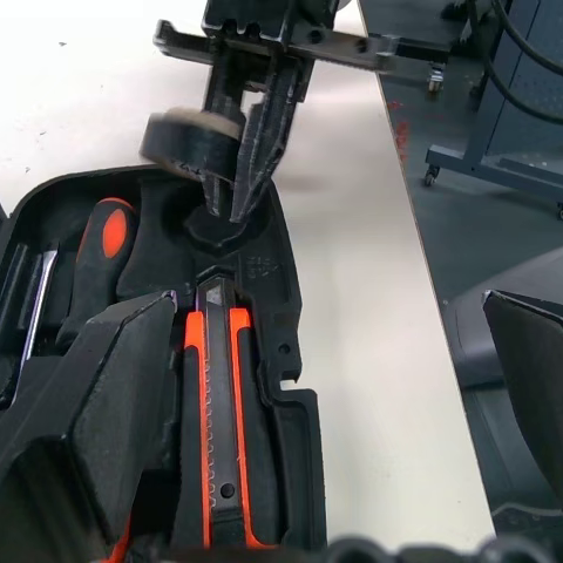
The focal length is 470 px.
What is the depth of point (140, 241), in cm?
22.8
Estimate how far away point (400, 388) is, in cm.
20.3
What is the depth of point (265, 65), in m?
0.205
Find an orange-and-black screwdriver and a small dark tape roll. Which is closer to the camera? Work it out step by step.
Orange-and-black screwdriver: at (100, 252), depth: about 22.2 cm
Small dark tape roll: at (184, 138), depth: about 19.9 cm
Compare the depths: 19.9 < 22.2
Closer to the camera: small dark tape roll
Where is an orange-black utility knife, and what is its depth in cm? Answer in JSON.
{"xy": [217, 433], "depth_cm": 17.2}
